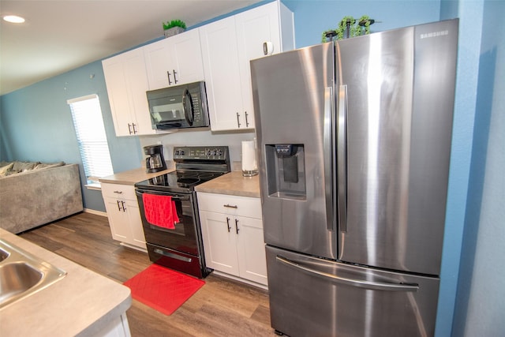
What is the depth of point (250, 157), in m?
2.326
